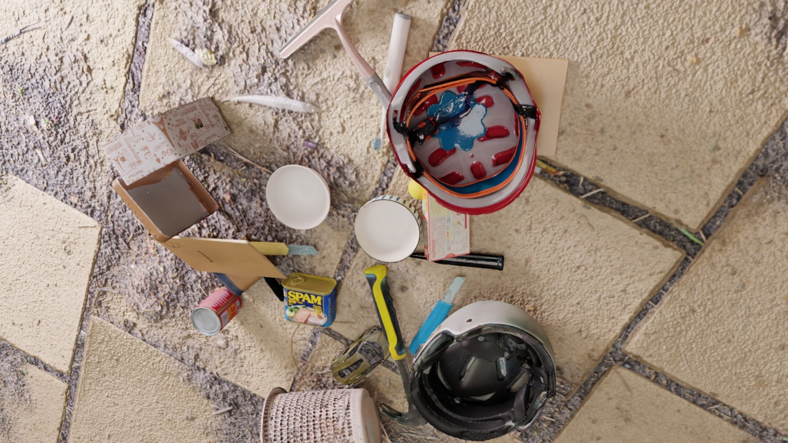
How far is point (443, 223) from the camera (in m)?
0.932
